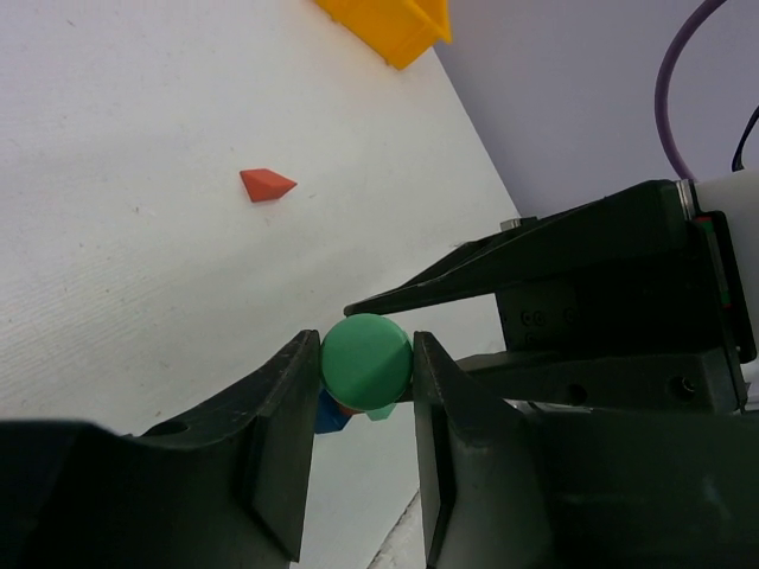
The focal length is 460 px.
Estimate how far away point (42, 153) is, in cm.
27.7
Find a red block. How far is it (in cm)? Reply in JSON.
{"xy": [265, 184], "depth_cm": 37.3}
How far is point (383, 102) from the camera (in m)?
0.57
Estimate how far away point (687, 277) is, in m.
0.16
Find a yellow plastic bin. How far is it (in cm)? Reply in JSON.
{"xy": [399, 29], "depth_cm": 55.5}
